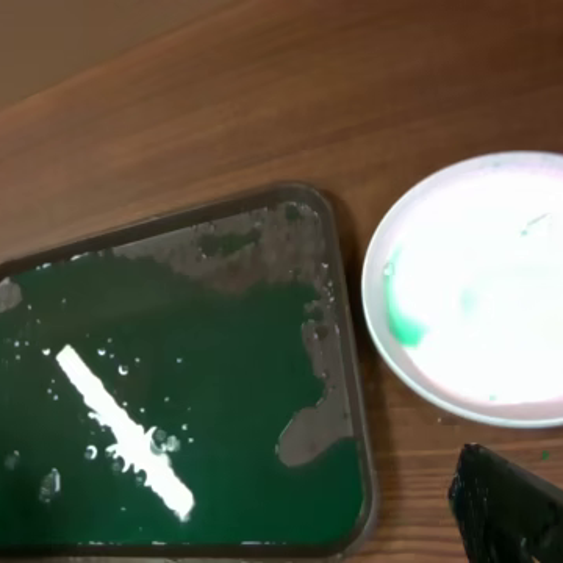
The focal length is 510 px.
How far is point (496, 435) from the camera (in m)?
0.325
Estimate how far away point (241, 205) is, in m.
0.464
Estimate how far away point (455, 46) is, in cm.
44.3
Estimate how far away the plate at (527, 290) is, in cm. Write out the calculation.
True span ≈ 18.5 cm
Edge pixels: (528, 152), (528, 427)
Span in pixels = 427 - 152 = 275 px
Distance = focal length · true span / span in pixels = 510 · 18.5 / 275 = 34.3 cm
